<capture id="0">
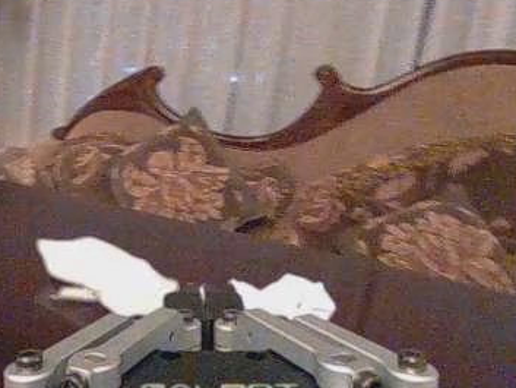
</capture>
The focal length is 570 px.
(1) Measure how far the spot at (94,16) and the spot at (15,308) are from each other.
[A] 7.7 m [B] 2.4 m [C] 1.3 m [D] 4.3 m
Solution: [B] 2.4 m
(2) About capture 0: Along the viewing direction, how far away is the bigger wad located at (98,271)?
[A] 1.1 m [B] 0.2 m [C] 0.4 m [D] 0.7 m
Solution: [C] 0.4 m
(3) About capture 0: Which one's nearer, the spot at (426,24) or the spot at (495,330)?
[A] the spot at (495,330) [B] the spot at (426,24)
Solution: [A] the spot at (495,330)
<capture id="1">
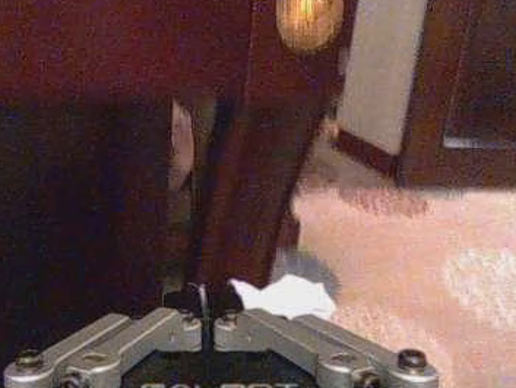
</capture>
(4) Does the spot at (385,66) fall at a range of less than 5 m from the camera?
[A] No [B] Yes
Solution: [B] Yes
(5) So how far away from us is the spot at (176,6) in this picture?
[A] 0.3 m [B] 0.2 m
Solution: [A] 0.3 m
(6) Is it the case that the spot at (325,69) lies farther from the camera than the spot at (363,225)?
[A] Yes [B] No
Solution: [B] No
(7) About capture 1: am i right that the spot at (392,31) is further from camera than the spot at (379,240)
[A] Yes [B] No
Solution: [A] Yes
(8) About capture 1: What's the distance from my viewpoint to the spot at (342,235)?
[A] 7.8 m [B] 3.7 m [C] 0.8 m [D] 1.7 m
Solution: [D] 1.7 m
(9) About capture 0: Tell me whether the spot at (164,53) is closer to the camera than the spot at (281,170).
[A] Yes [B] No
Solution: [B] No
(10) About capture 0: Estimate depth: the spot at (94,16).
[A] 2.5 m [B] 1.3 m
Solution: [A] 2.5 m
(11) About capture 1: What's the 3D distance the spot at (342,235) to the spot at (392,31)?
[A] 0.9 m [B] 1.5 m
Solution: [A] 0.9 m
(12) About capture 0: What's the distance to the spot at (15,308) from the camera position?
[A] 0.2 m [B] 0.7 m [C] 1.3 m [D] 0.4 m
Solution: [D] 0.4 m
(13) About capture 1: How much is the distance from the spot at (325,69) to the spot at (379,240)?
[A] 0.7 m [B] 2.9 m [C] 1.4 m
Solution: [C] 1.4 m
